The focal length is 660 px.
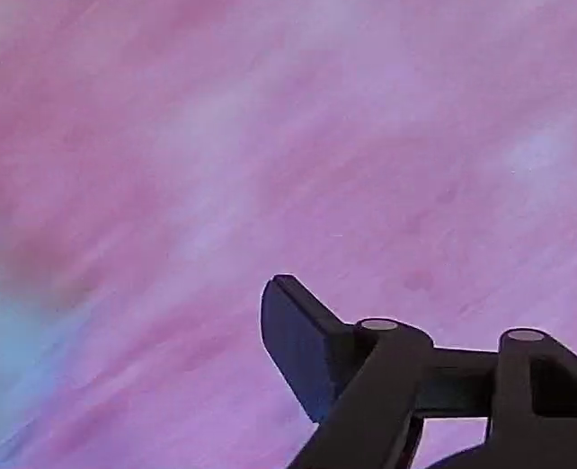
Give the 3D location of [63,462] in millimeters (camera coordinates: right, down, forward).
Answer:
(-84, 93, 243)

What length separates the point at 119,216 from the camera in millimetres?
272

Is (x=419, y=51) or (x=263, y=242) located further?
(x=419, y=51)

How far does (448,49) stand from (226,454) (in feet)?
0.725

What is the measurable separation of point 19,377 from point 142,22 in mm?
172

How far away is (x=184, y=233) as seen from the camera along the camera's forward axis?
27.7 centimetres

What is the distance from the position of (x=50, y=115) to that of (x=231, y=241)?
3.83 inches

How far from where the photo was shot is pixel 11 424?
0.794ft

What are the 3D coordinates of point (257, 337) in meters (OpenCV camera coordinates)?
(-0.012, 0.042, 0.273)

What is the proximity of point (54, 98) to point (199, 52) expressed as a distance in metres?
0.071

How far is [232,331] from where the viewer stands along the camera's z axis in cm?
27.1

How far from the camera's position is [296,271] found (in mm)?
283

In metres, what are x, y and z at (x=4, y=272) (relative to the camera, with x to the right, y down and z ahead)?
(-0.115, 0.018, 0.255)

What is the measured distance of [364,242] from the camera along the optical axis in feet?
0.962

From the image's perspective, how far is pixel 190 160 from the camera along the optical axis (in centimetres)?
28.5

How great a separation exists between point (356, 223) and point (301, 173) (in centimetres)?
3.3

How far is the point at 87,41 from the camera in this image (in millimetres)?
289

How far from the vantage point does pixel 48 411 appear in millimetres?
246

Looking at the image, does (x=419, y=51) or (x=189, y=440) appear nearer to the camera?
(x=189, y=440)

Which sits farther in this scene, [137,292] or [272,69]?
[272,69]

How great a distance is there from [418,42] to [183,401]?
0.676 ft
